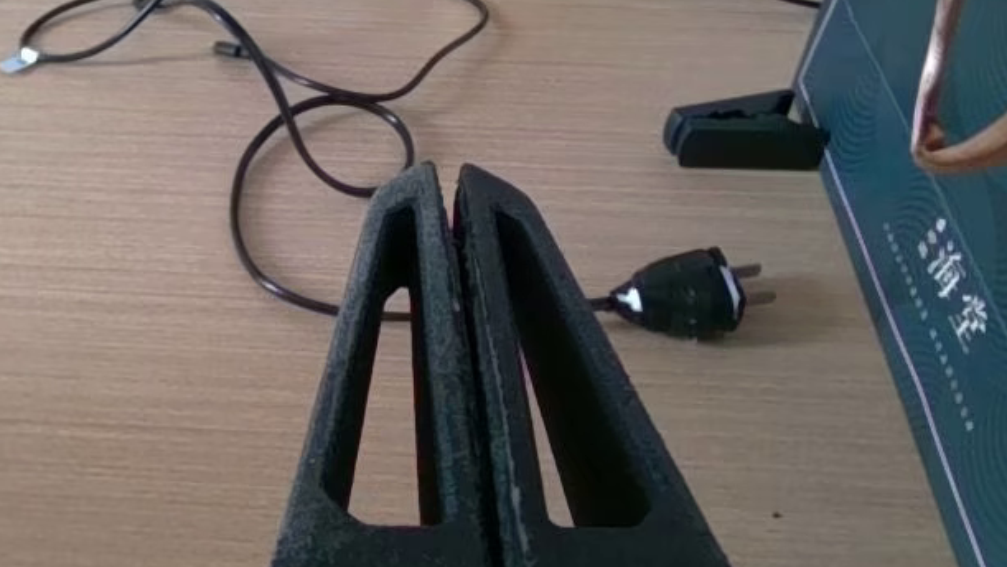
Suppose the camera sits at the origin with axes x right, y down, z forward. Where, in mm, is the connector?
(114, 24, 370)

